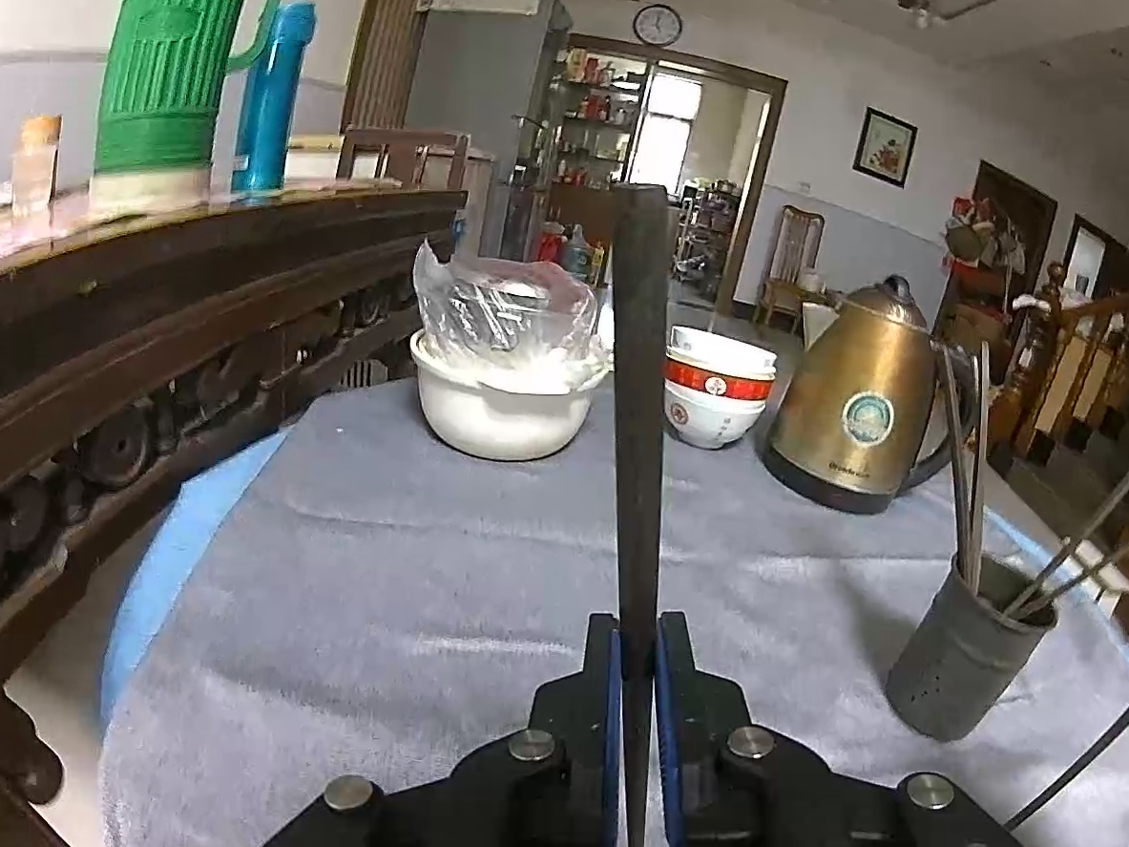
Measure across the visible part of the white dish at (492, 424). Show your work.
Real size ≈ 14.9 cm
Opposite edges: (418, 387), (582, 422)
Size in pixels = √((582 - 418)² + (422 - 387)²) = 168 px
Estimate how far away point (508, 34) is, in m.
2.17
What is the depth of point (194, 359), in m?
0.34
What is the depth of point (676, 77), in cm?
390.5
